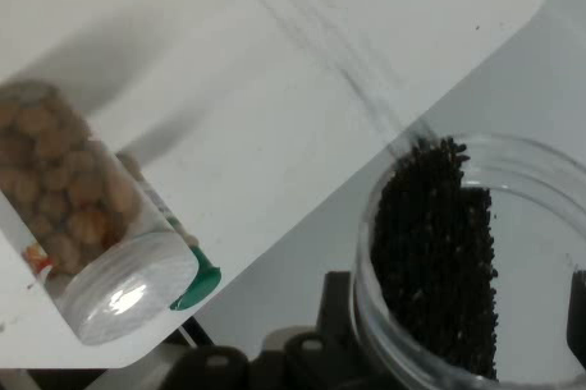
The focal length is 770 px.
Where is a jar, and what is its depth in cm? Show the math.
Pixel: (110, 262)
Endpoints: (13, 245), (123, 167)
Apparent size = sqrt((123 - 13)^2 + (245 - 167)^2) = 135 px
True size: about 6.2 cm
Depth = focal length * true size / apparent size = 770 * 6.2 / 135 = 35.4 cm
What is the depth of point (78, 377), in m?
1.401
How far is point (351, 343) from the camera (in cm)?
14.5
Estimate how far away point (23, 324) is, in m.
0.595
